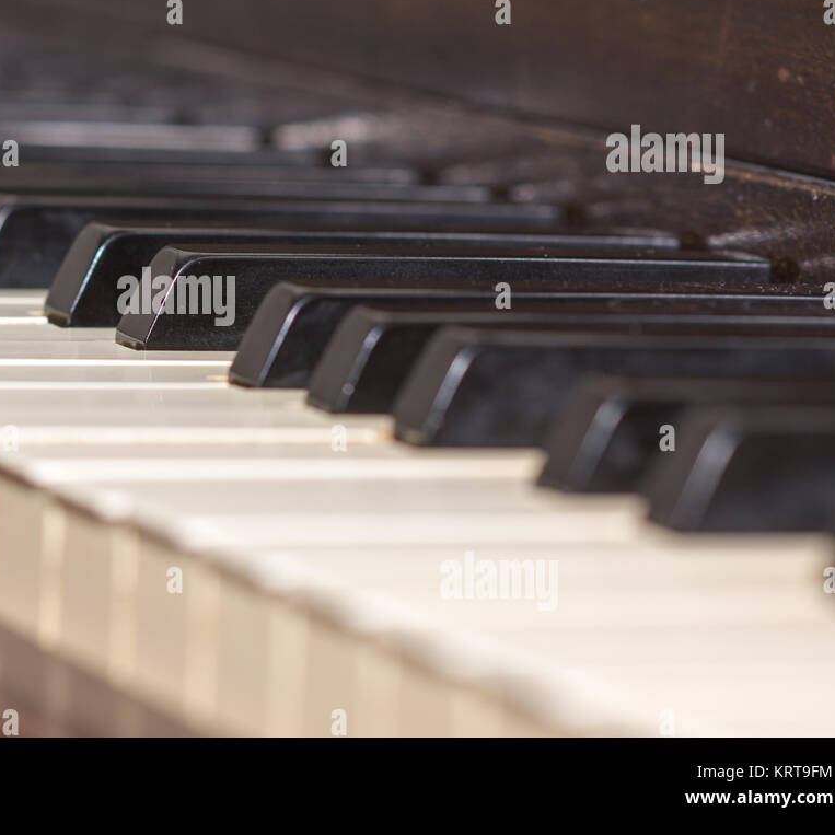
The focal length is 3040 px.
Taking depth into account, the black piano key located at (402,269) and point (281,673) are 4.5 inches apart.
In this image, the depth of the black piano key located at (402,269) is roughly 15.9 inches.
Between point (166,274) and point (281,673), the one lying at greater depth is point (166,274).
